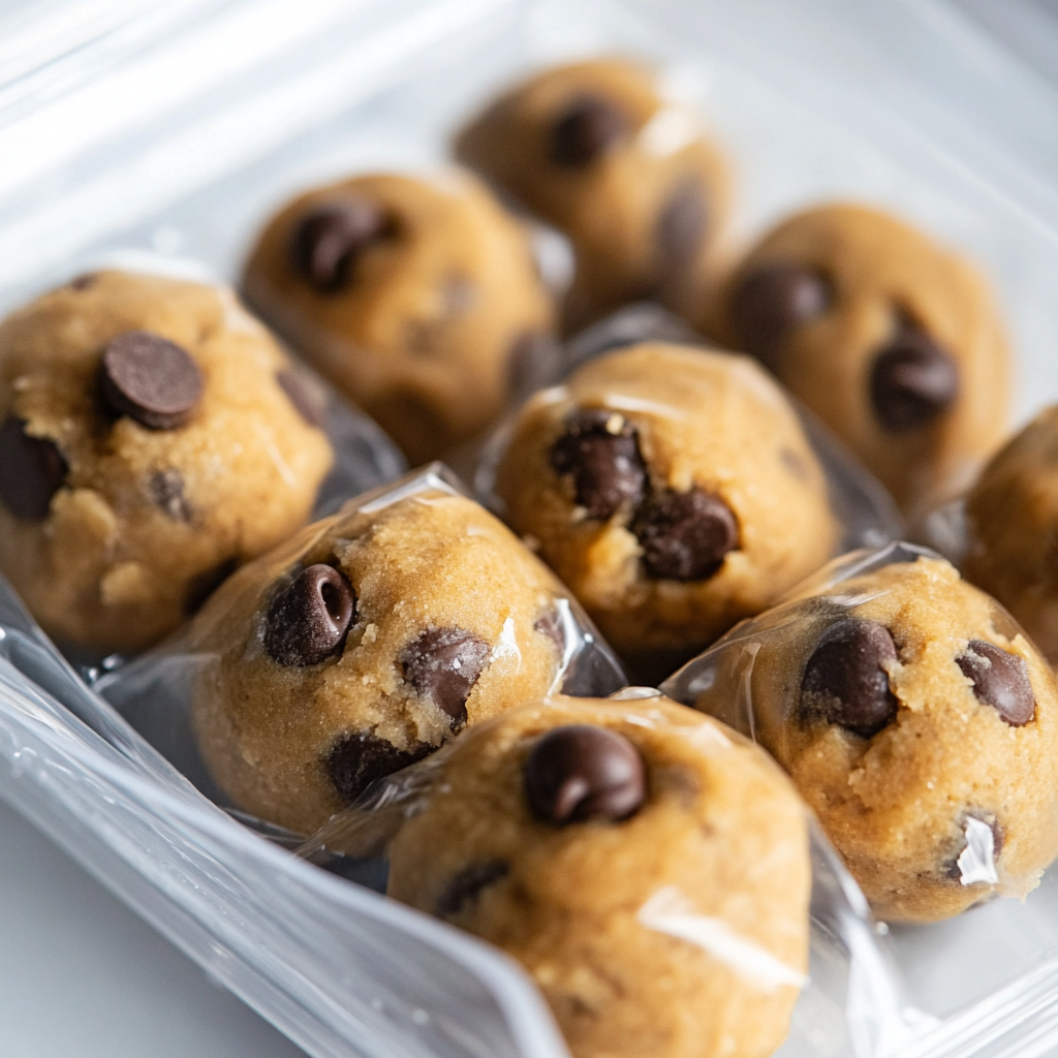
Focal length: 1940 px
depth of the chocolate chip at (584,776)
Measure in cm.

15.7 centimetres

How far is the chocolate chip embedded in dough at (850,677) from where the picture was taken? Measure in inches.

6.8 inches

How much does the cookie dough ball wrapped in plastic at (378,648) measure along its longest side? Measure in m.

0.036 metres

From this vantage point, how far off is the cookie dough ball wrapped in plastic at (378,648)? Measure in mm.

175 millimetres

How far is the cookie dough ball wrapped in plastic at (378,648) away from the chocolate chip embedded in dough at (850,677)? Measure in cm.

4.2 centimetres

